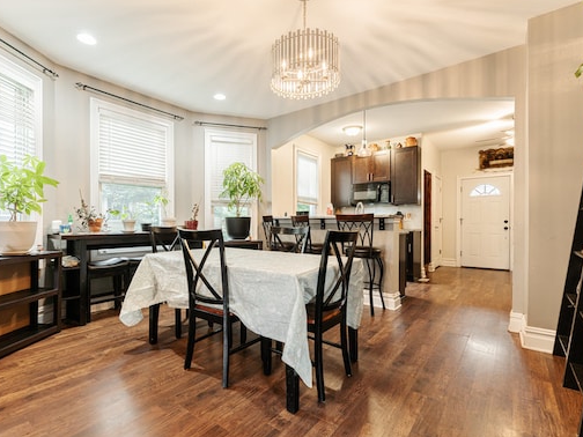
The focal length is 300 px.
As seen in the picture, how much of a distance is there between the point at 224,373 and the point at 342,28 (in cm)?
288

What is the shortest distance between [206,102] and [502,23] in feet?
10.9

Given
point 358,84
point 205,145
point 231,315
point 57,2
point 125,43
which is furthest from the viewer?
point 205,145

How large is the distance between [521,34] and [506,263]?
5.37 metres

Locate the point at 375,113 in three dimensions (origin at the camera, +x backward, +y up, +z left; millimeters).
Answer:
(-4938, 1626, -1275)

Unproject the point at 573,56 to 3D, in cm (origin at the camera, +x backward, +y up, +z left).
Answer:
(-255, 122, -210)

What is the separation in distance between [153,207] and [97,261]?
1104 mm

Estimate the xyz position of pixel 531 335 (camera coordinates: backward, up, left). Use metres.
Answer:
(-2.61, -0.95, -1.91)

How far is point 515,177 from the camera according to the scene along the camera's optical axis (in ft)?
10.0

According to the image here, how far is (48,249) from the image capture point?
9.43ft

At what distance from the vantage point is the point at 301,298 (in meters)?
1.55

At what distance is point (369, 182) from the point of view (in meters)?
6.40

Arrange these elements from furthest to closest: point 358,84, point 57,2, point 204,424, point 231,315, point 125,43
point 358,84 → point 125,43 → point 57,2 → point 231,315 → point 204,424

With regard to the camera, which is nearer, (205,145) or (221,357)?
(221,357)

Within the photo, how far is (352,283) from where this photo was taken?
6.96ft

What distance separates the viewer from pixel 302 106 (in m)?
4.57

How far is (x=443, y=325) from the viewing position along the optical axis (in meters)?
3.10

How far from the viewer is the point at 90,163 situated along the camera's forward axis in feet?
11.0

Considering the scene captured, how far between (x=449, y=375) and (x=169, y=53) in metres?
3.66

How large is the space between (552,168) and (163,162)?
164 inches

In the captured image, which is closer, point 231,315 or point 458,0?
point 231,315

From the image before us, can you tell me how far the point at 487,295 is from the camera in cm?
448

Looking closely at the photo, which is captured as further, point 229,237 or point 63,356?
point 229,237
